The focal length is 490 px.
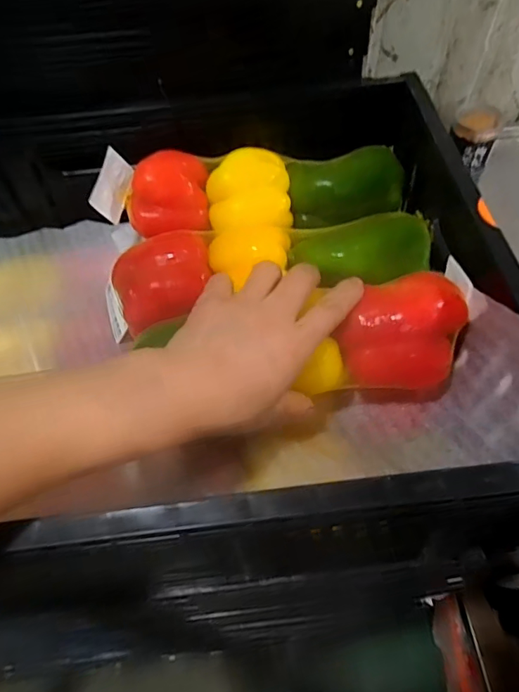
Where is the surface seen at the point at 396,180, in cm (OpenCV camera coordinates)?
(13.2, -15.9, 47.0)

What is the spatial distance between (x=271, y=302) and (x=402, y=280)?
103 millimetres

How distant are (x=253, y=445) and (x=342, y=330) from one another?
4.89 inches

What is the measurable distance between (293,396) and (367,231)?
0.17 m

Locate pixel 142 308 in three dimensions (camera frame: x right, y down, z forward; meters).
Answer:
(-0.101, -0.032, 0.421)

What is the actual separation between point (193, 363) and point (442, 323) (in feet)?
0.61

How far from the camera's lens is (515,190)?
2.800ft

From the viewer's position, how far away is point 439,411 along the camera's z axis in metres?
0.38

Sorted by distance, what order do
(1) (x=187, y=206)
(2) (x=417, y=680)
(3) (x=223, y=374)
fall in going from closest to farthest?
(3) (x=223, y=374), (1) (x=187, y=206), (2) (x=417, y=680)

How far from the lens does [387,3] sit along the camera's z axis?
77.2 centimetres

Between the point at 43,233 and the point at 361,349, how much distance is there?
0.37 metres

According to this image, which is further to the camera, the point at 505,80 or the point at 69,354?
the point at 505,80

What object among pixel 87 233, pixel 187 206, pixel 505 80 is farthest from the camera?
pixel 505 80

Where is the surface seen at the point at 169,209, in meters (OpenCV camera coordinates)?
(-0.084, -0.127, 0.453)

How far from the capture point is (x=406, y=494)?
251mm

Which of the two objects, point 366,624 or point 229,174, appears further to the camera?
point 366,624

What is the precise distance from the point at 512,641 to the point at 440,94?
105.3 cm

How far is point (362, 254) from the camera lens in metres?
0.41

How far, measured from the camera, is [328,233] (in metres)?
0.43

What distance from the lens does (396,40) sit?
0.81 meters

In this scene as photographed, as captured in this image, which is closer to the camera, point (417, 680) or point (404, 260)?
point (404, 260)

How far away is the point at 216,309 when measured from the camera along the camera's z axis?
0.32m

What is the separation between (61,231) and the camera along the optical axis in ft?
1.70
